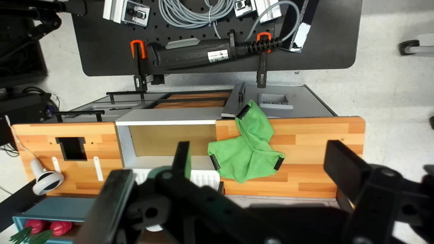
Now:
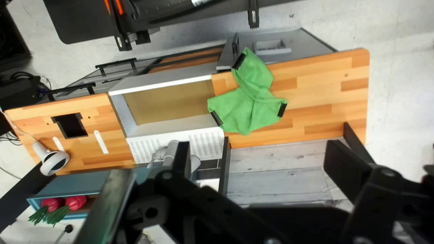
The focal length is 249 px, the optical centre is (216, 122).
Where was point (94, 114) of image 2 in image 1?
[97, 141]
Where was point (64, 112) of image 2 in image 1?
[69, 134]
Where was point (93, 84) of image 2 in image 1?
[102, 111]
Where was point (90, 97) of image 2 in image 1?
[97, 124]
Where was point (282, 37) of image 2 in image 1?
[286, 92]
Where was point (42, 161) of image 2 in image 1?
[36, 179]
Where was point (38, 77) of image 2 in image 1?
[49, 94]
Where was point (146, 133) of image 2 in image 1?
[144, 166]
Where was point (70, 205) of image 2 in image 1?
[54, 229]
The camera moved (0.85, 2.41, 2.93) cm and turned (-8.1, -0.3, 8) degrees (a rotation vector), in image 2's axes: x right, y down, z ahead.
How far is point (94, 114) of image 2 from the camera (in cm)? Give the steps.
Same point in image 1: (97, 141)
Lens distortion: small
With the camera's turn undone = (97, 141) rotated by (8.1, 0.3, -8) degrees = (101, 122)
Shift in y = 122 - 114 = 8 px, too small to triangulate
Depth ~ 79.3 cm
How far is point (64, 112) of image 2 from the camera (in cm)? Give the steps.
Same point in image 1: (69, 134)
Lens distortion: small
With the camera's turn undone = (69, 134) rotated by (8.1, 0.3, -8) degrees = (72, 119)
Shift in x = 72 - 64 = 8 px, too small to triangulate
Depth ~ 80.4 cm
